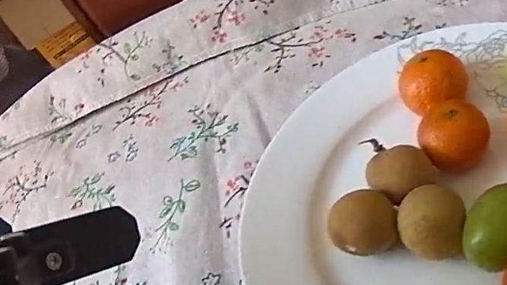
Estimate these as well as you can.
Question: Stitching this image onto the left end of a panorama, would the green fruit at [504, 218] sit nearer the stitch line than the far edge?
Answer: Yes

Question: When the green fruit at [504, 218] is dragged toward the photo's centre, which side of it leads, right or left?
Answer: Left

